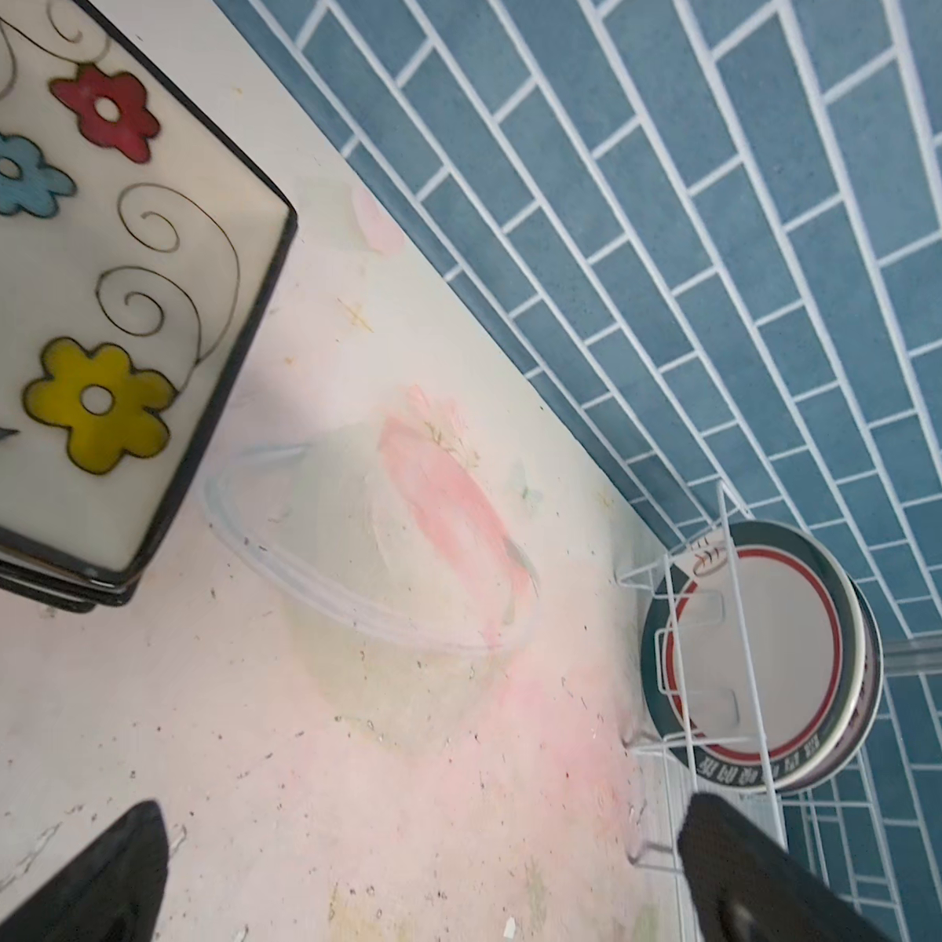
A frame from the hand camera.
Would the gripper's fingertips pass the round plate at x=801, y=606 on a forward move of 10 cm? no
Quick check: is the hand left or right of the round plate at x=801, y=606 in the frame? left
